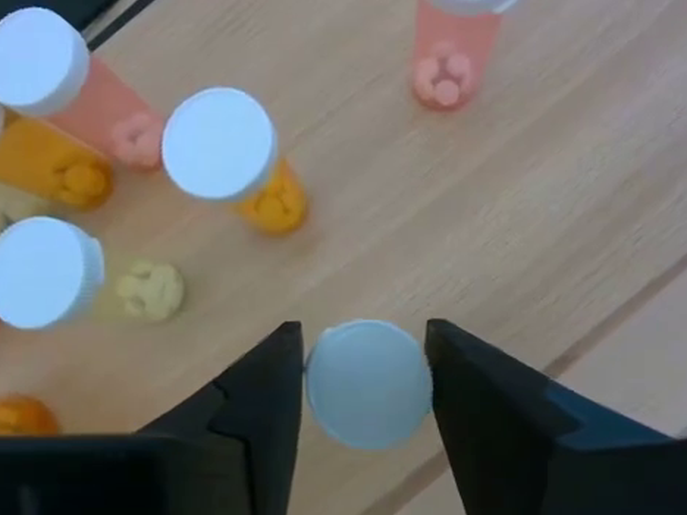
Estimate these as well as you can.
For this image, determine the depth of the point at <380, 104>.
Answer:
7 in
From the point at <380, 85>, how far is the point at <350, 391>?
Answer:
5 in
Along the viewing direction, how far away is the point at <380, 85>?
Answer:
7 in
Which is the closer of the two, the point at <350, 391> or the point at <423, 200>?
Answer:
the point at <350, 391>
Is the point at <504, 355> or the point at <137, 395> the nearer one?
Answer:
the point at <504, 355>
